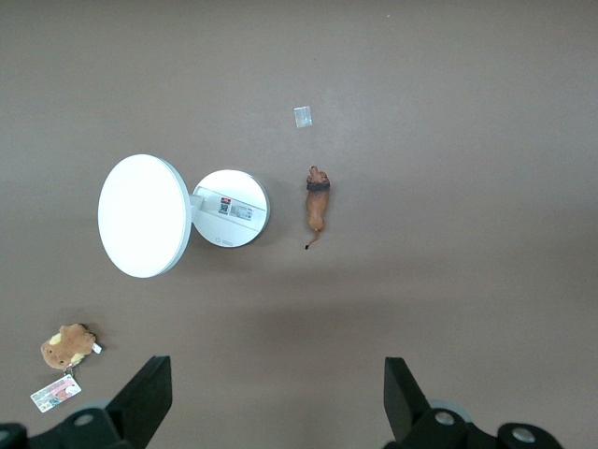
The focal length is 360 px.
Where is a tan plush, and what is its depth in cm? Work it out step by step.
Position in the image: (67, 348)
Edge pixels: (56, 334), (81, 360)
Size in pixels = sqrt((81 - 56)**2 + (360 - 334)**2) = 36 px
Actual size ~ 5.9 cm
Distance = focal length * actual size / size in pixels = 360 * 5.9 / 36 = 59.0 cm
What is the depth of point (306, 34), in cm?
54.5
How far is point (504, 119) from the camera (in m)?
0.547
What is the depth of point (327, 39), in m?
0.545
